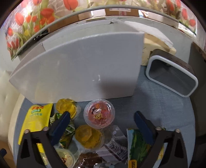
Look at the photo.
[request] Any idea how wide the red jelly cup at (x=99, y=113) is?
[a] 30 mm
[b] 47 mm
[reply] b
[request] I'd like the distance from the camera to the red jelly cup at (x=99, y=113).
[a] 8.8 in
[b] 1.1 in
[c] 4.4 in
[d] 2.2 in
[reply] c
